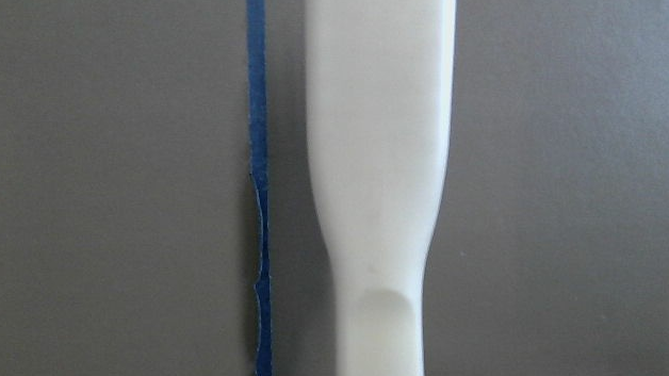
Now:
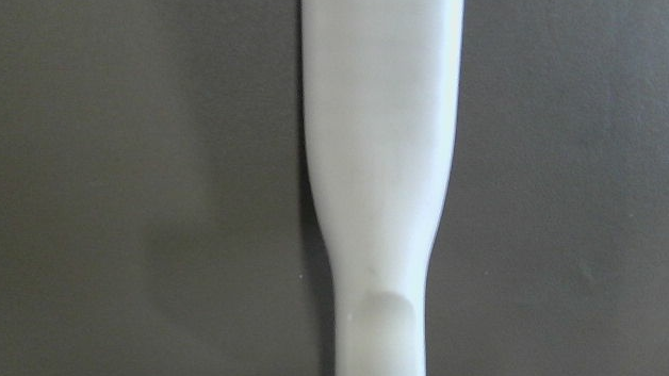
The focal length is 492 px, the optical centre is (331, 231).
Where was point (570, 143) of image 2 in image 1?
out of view
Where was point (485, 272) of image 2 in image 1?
out of view
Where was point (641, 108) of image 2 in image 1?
out of view
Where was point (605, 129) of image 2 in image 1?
out of view
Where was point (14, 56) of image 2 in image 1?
hidden
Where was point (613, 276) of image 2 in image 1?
out of view
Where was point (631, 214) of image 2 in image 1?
out of view
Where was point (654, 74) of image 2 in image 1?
out of view
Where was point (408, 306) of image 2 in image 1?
moved
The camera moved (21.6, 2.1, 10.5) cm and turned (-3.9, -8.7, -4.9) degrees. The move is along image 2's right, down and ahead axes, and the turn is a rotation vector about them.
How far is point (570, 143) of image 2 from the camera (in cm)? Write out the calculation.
Match in image 1: out of view, so can't triangulate
Depth by eye ≈ 18.1 cm
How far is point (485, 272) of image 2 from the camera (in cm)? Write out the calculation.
Match in image 1: out of view, so can't triangulate
Depth by eye ≈ 19.1 cm
